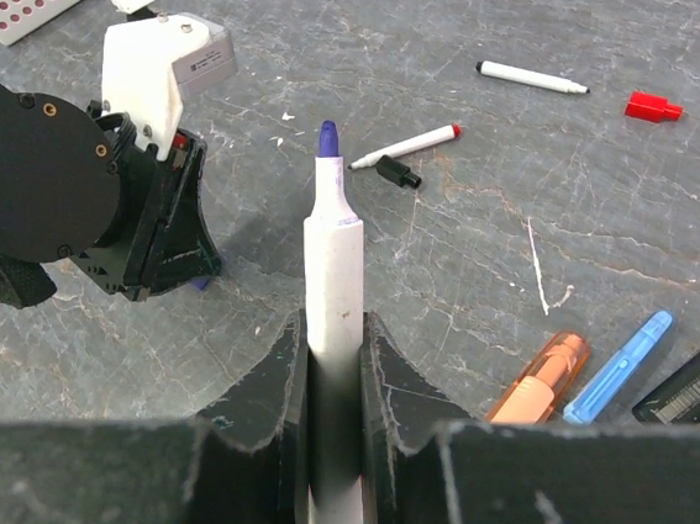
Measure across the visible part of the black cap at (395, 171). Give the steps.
Actual span: about 3.6 cm
Edges: (377, 161), (419, 185)
Span in the image = sqrt((419 - 377)^2 + (185 - 161)^2) = 48 px
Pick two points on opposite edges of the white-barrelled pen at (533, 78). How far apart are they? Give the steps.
Actual span: about 8.3 cm
Edges: (477, 66), (589, 91)
Span in the image = sqrt((589 - 477)^2 + (91 - 66)^2) = 115 px
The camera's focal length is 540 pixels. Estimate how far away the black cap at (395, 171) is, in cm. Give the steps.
Depth = focal length * actual span / span in the image = 540 * 3.6 / 48 = 40.5 cm
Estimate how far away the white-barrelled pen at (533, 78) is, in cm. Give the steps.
Depth = focal length * actual span / span in the image = 540 * 8.3 / 115 = 39.0 cm
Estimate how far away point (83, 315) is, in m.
0.400
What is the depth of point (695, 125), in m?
0.358
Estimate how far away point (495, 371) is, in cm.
31.8
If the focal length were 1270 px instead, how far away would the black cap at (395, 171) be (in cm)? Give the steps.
Depth = focal length * actual span / span in the image = 1270 * 3.6 / 48 = 95.2 cm
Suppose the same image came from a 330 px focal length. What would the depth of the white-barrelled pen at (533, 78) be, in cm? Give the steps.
Depth = focal length * actual span / span in the image = 330 * 8.3 / 115 = 23.8 cm
